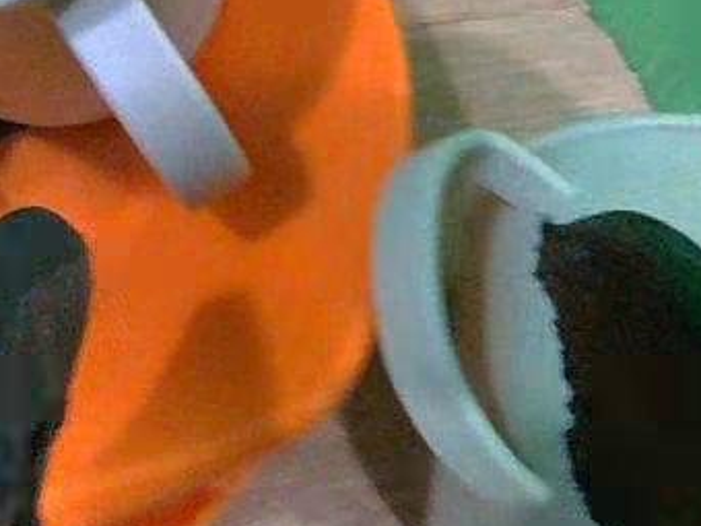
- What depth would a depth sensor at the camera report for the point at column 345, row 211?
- 14.7 cm
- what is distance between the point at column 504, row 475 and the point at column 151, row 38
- 7.8 cm
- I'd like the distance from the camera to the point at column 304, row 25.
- 16.6 cm
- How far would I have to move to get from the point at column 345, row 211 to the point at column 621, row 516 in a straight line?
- 7.3 cm
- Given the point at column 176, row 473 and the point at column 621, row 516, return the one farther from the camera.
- The point at column 176, row 473
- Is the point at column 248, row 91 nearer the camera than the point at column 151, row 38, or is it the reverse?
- The point at column 151, row 38
